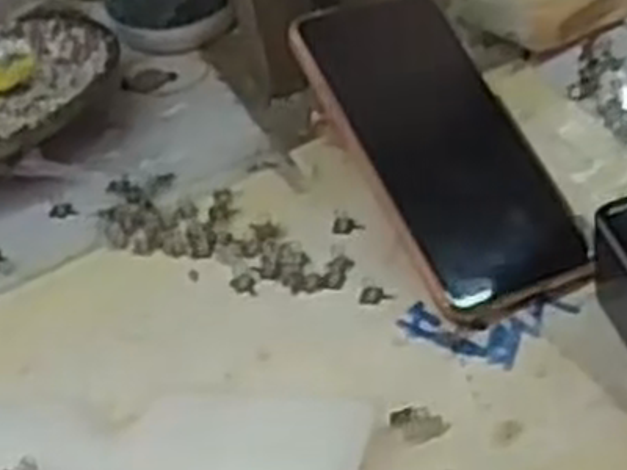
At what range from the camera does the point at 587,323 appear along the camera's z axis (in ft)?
1.617

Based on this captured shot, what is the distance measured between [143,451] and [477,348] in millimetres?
134

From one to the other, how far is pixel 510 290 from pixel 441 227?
3.8 centimetres

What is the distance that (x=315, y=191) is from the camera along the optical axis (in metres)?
0.560

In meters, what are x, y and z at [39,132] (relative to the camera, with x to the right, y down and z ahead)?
(-0.124, -0.047, 0.568)

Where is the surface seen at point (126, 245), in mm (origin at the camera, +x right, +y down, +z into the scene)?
(-83, 4, 558)

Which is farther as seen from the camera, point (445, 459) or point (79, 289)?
point (79, 289)

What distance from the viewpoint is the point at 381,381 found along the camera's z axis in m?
0.484

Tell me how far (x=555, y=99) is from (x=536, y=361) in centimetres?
16.2

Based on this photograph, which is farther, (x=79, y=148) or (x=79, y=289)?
(x=79, y=148)

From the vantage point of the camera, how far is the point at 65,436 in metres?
0.476

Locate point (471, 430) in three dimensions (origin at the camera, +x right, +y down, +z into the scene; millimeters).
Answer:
(59, 73, 461)

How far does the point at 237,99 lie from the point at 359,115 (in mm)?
117

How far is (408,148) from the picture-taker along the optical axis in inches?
20.53

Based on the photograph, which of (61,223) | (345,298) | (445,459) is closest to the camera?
(445,459)

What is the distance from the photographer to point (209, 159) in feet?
1.940

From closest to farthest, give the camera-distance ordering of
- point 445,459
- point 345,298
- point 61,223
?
point 445,459
point 345,298
point 61,223

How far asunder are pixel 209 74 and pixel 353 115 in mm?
143

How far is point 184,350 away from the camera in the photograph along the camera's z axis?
0.507m

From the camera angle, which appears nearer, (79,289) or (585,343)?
(585,343)

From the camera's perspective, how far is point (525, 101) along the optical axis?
0.591 meters

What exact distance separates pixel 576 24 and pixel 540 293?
173 mm

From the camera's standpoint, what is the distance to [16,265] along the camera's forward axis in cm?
56.3
